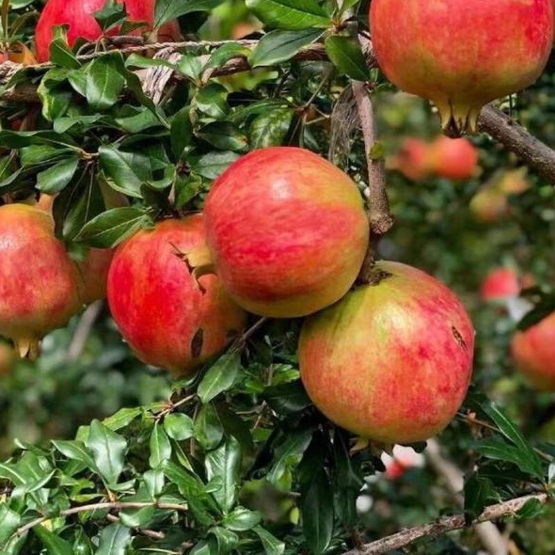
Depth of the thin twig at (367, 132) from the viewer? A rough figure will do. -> Maybe 0.93 m.
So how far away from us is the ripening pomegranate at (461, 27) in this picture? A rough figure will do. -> The ripening pomegranate at (461, 27) sits about 0.87 m away.
